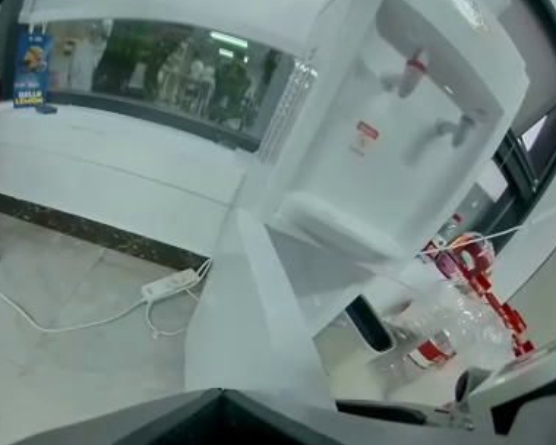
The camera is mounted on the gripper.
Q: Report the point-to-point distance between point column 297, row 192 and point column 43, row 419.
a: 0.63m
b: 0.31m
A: a
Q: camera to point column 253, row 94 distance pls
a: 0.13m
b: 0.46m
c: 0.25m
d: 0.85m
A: d
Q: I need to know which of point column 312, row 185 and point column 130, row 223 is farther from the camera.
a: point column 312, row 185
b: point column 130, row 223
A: b
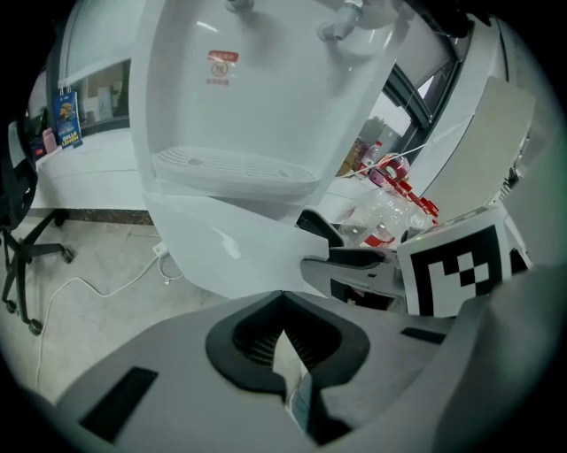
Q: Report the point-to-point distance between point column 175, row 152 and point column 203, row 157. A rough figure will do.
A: 0.04m.
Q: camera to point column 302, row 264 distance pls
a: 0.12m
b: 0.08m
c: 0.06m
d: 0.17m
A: d
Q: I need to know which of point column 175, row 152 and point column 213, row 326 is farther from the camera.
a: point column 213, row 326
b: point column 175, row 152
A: b
